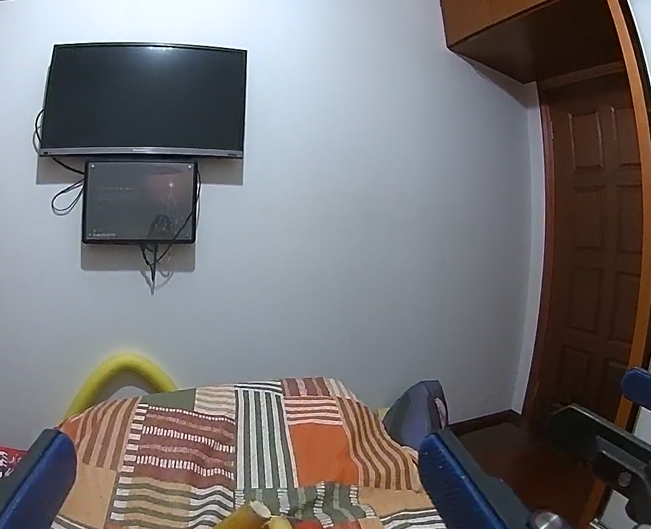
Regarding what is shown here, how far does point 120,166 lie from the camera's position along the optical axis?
125.0 cm

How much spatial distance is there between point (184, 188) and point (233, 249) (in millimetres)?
298

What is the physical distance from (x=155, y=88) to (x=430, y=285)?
144.0 centimetres

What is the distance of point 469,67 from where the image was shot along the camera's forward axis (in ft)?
6.551

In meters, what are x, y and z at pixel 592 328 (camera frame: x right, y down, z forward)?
(1.439, 0.280, 1.855)

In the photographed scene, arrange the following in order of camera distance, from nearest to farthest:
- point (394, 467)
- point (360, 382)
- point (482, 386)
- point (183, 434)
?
point (183, 434), point (394, 467), point (360, 382), point (482, 386)

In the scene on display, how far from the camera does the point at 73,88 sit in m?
1.161

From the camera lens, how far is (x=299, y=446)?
0.719m

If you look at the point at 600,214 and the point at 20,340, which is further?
the point at 600,214

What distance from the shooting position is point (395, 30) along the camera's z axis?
178.6 cm

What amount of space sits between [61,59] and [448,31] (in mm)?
1813

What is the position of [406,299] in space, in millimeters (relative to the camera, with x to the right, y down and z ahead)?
(370, 153, 1863)

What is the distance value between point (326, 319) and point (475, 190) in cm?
104.1

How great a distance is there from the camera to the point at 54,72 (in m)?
1.125

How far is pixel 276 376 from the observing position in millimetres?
1615

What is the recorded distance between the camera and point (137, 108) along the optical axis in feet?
4.156

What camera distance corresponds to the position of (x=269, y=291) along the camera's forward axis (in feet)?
5.186

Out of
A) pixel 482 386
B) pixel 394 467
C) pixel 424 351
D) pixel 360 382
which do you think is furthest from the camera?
pixel 482 386

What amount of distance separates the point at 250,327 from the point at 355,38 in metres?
1.359

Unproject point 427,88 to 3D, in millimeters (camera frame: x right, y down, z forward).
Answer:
(523, -859, 1870)

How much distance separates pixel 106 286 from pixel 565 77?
2569 mm

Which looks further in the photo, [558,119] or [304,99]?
[558,119]

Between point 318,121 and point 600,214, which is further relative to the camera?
point 600,214
